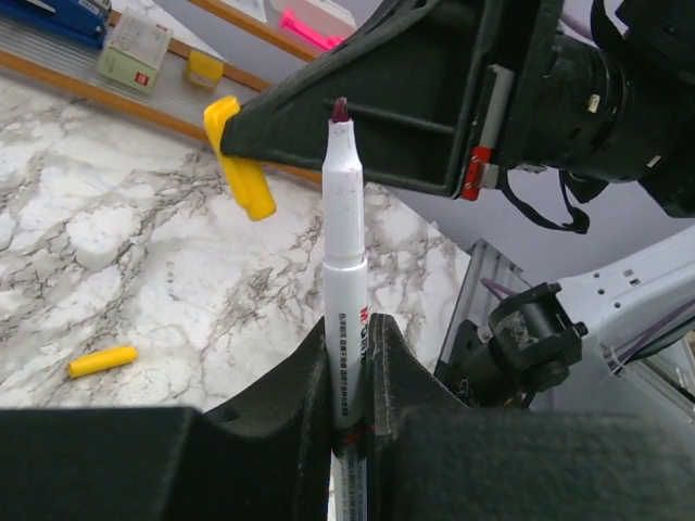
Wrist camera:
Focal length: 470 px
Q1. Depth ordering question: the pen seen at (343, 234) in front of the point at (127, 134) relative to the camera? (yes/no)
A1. Yes

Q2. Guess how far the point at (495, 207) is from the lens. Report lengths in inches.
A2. Approx. 29.0 in

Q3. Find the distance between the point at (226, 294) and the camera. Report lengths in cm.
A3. Approx. 43.7 cm

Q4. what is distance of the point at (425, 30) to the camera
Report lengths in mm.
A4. Approx. 165 mm

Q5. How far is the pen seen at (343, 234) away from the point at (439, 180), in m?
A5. Approx. 0.090 m

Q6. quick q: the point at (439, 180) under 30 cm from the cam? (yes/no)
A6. Yes

